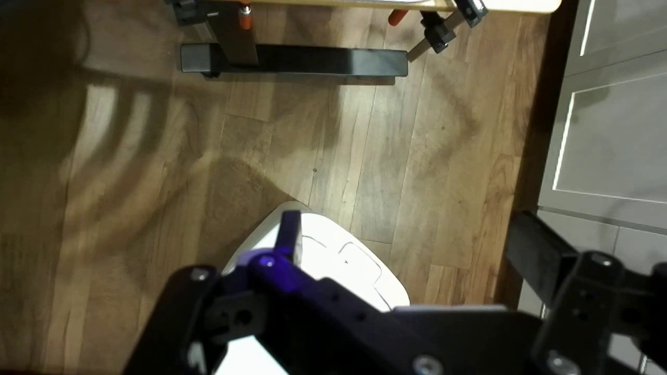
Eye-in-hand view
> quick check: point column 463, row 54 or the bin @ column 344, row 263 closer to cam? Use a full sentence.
For point column 463, row 54 versus the bin @ column 344, row 263, closer to the camera is the bin @ column 344, row 263.
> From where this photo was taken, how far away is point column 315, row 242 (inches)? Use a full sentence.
Point column 315, row 242 is at a depth of 26.1 inches.
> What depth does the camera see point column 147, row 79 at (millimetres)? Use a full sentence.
The distance between the lens and point column 147, row 79 is 1198 millimetres.
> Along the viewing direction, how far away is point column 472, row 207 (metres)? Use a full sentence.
The camera is separated from point column 472, row 207 by 1.331 metres.
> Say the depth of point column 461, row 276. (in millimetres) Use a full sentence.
Point column 461, row 276 sits 1340 millimetres from the camera.
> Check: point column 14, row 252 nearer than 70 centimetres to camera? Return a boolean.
False
